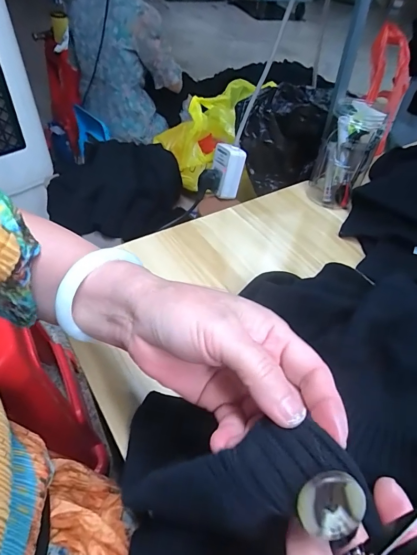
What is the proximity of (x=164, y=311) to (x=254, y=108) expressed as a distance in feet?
1.683

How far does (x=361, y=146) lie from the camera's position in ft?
1.722

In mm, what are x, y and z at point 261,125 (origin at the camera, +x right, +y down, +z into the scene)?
(88, -252, 585)

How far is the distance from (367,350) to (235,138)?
1.462 ft

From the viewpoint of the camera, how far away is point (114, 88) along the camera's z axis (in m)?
1.394

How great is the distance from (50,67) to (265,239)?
6.217 feet

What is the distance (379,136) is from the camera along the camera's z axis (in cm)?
52.0

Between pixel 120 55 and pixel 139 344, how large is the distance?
4.664 feet

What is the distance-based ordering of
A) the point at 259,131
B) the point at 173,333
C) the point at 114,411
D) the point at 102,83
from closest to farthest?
the point at 173,333
the point at 114,411
the point at 259,131
the point at 102,83

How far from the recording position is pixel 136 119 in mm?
1449

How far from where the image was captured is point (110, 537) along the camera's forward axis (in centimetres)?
34.2

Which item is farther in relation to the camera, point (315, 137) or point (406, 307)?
point (315, 137)

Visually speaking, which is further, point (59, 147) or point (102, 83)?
point (59, 147)

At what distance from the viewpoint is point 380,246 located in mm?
510

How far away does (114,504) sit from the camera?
1.293ft

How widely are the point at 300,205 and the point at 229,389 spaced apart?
1.516 feet

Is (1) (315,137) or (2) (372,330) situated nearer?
(2) (372,330)

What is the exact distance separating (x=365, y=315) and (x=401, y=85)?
64.4 cm

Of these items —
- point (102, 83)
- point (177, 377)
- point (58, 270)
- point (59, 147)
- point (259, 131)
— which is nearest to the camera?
point (177, 377)

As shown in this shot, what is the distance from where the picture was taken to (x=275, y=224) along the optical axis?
22.16 inches

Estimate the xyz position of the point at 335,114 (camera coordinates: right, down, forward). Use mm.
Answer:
(193, -248, 539)

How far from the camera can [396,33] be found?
69.8 cm

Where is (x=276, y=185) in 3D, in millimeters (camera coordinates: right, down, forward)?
(129, -174, 673)
